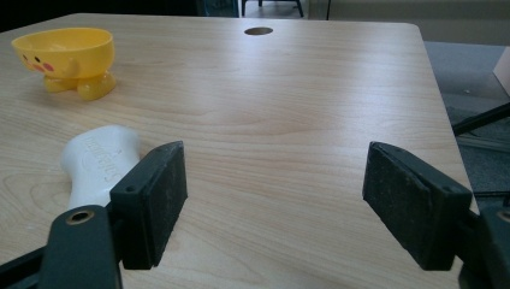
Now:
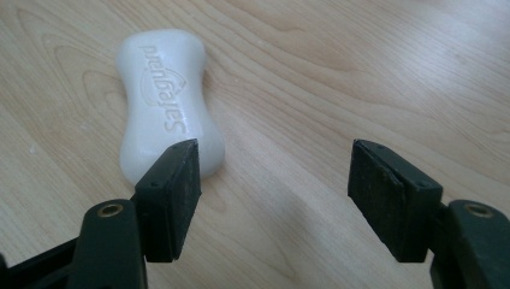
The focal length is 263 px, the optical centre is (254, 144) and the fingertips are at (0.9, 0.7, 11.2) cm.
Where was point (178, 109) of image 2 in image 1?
[115, 166]
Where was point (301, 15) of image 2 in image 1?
[212, 103]
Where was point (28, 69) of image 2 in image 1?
out of view
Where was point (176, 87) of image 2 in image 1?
[112, 154]
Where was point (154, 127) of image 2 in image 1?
[95, 182]
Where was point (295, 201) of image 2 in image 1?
[260, 224]
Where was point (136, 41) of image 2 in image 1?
[77, 138]
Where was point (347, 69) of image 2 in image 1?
[257, 121]
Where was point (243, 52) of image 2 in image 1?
[172, 134]
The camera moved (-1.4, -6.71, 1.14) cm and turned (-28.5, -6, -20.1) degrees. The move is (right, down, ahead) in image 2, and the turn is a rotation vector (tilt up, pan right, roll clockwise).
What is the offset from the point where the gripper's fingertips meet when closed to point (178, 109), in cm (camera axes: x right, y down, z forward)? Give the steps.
Same point in image 1: (115, 166)
Lens distortion: small
With the camera's turn undone = (115, 166) rotated by (28.5, 6, 20.1) degrees = (158, -18)
Parallax in y = -18 - 109 = -127 px
Pixels from centre = -18 - 144 = -162 px
Depth = (focal length × move down - pixels from centre × move ahead) / parallax = (263 × (-6.71) - (-162) × 1.14) / (-127) = (-1764.73 - (-184.68)) / (-127) = -1580.05 / (-127) = 12.4 cm
Right of the camera = (x - centre x) × depth / focal length = (178 - 254) × 12.4 / 263 = -3.6 cm
Down from the camera = (y - centre y) × depth / focal length = (109 - 144) × 12.4 / 263 = -1.7 cm
Offset = (right, down, depth) - fingertips = (-3.6, -1.7, 12.4) - (0.9, 0.7, 11.2) = (-4.5, -2.4, 1.2) cm
Between the fingers? no
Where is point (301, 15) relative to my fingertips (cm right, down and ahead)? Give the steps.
Same point in image 1: (212, 103)
Lens distortion: small
With the camera's turn undone = (212, 103) rotated by (28.5, 6, 20.1) degrees = (280, -64)
Parallax in y = -64 - 15 = -79 px
Pixels from centre = -64 - 144 = -208 px
Depth = (focal length × move down - pixels from centre × move ahead) / parallax = (263 × (-6.71) - (-208) × 1.14) / (-79) = (-1764.73 - (-237.12)) / (-79) = -1527.61 / (-79) = 19.3 cm
Right of the camera = (x - centre x) × depth / focal length = (301 - 254) × 19.3 / 263 = 3.4 cm
Down from the camera = (y - centre y) × depth / focal length = (15 - 144) × 19.3 / 263 = -9.5 cm
Offset = (right, down, depth) - fingertips = (3.4, -9.5, 19.3) - (0.9, 0.7, 11.2) = (2.5, -10.2, 8.1) cm
Between the fingers? no
